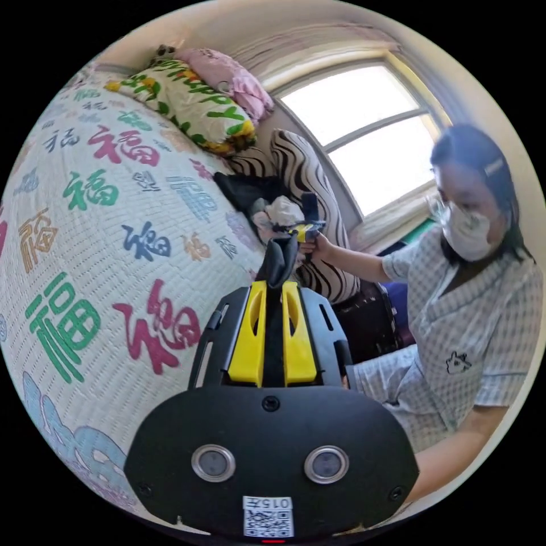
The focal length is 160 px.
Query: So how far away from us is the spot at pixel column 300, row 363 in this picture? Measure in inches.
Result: 2.6 inches
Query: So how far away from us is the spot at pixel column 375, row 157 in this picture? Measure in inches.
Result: 43.9 inches
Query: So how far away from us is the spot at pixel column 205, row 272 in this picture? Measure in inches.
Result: 12.2 inches
